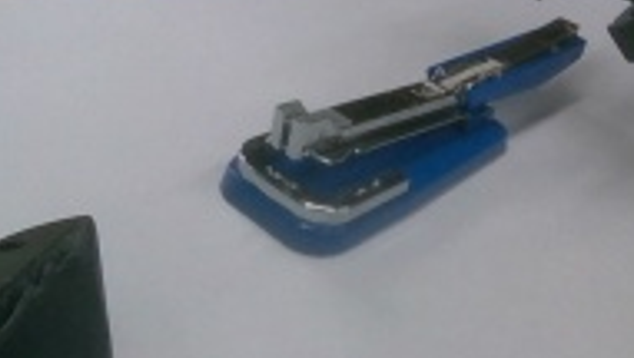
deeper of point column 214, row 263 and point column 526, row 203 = point column 526, row 203
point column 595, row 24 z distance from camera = 0.52 m
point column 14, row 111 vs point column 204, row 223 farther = point column 14, row 111
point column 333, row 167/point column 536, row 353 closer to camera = point column 536, row 353
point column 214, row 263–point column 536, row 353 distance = 0.11 m
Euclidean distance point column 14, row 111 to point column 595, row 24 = 0.41 m
